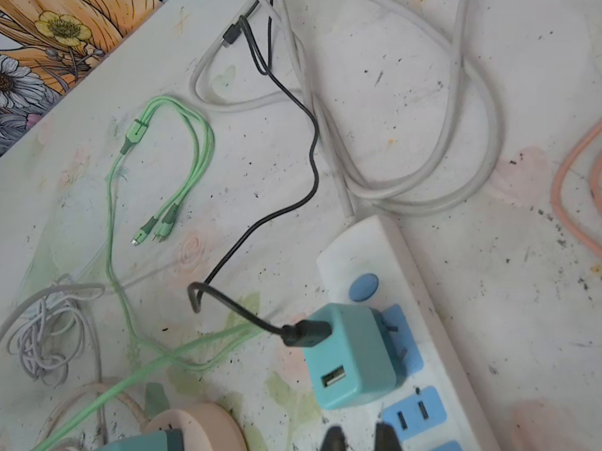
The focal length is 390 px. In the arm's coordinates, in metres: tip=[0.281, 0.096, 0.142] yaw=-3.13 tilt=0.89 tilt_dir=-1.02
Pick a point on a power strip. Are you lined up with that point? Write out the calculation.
Power strip: at (451, 361)
Going straight down, the gripper lands at: (491, 385)
Gap right in the picture ≈ -0.015 m
Gap up in the picture ≈ 0.012 m
Picture right, in the arm's axes = (cos(yaw), sin(yaw)) = (cos(-3.13), sin(-3.13)) = (-1.000, -0.012)
Picture up, in the arm's axes = (-sin(yaw), cos(yaw)) = (0.012, -1.000)
Move = gap right × picture right + gap up × picture up = -0.015 × (-1.000, -0.012) + 0.012 × (0.012, -1.000) = (0.015, -0.012) m
New position = tip + move = (0.281, 0.096) + (0.015, -0.012) = (0.296, 0.084) m
Distance to move = √(0.015² + (-0.012)²) = 0.019 m
Lined up (within 0.02 m)? 0.019 < 0.02, so yes
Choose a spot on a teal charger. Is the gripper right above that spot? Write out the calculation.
Teal charger: at (355, 367)
Going straight down, the gripper lands at: (491, 385)
Gap right in the picture ≈ -0.039 m
Gap up in the picture ≈ 0.012 m
Picture right, in the arm's axes = (cos(yaw), sin(yaw)) = (cos(-3.13), sin(-3.13)) = (-1.000, -0.012)
Picture up, in the arm's axes = (-sin(yaw), cos(yaw)) = (0.012, -1.000)
Move = gap right × picture right + gap up × picture up = -0.039 × (-1.000, -0.012) + 0.012 × (0.012, -1.000) = (0.039, -0.012) m
New position = tip + move = (0.281, 0.096) + (0.039, -0.012) = (0.320, 0.084) m
Distance to move = √(0.039² + (-0.012)²) = 0.041 m
Lined up (within 0.02 m)? 0.041 ≥ 0.02, so no
